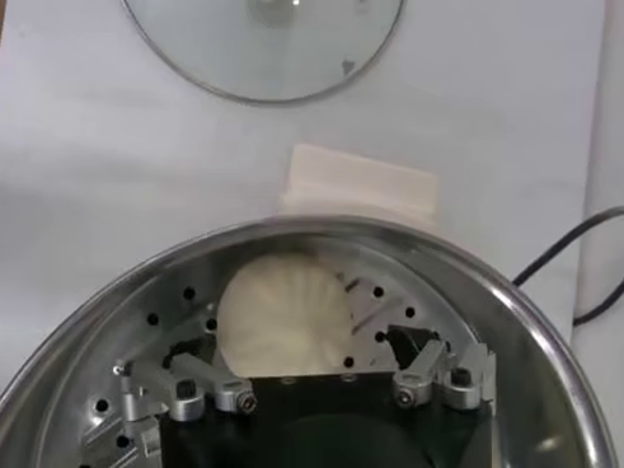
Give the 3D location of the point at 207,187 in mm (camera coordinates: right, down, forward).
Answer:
(-96, -42, 377)

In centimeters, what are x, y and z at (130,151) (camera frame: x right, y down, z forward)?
(-16.5, -7.4, 36.9)

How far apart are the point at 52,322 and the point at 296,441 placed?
319 millimetres

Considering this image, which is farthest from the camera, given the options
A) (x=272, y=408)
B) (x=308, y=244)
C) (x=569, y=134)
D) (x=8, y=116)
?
(x=569, y=134)

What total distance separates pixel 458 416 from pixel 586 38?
46.4cm

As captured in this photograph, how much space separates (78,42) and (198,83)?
113 mm

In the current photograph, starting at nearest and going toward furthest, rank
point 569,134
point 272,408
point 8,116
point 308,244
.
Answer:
point 272,408, point 308,244, point 8,116, point 569,134

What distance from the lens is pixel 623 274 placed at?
442 millimetres

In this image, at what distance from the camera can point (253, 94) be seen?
388 mm

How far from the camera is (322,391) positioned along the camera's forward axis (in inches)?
5.98

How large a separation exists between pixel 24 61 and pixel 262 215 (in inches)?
9.94

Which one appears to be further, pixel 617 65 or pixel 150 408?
pixel 617 65

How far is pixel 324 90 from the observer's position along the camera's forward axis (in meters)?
0.391

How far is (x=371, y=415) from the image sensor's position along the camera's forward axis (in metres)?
0.140

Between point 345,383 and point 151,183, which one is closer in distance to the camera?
point 345,383

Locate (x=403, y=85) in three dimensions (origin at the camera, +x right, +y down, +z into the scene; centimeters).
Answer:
(8.5, -13.9, 40.3)

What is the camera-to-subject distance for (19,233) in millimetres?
349

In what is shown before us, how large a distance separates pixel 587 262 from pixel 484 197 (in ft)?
0.433

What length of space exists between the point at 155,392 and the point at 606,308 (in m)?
0.443

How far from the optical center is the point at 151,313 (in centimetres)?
24.7

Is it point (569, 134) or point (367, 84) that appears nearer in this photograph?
point (367, 84)

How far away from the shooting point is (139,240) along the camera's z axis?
1.200ft

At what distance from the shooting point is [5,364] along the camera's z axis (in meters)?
0.341
